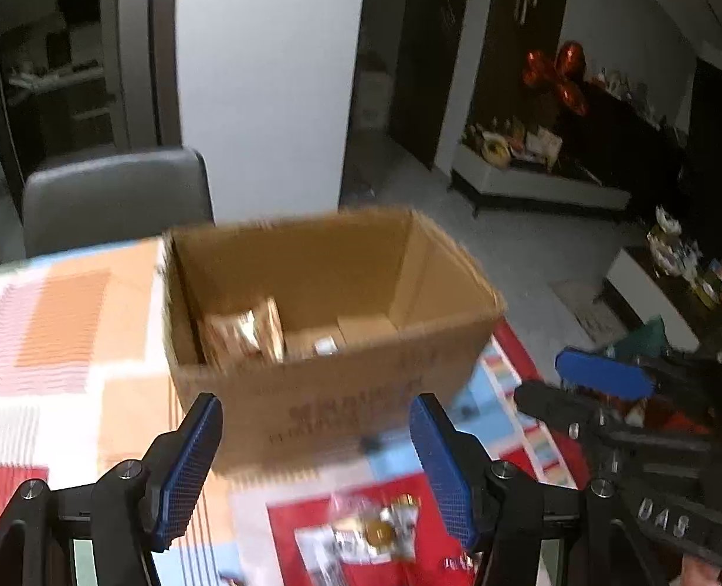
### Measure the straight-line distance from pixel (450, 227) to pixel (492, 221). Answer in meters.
0.395m.

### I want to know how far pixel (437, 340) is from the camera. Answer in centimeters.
23.5cm.

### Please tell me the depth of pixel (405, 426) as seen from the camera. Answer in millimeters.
337mm.

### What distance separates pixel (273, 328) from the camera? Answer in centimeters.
34.1cm.

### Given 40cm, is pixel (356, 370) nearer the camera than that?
Yep.

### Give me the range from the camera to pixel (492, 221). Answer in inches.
90.3in.

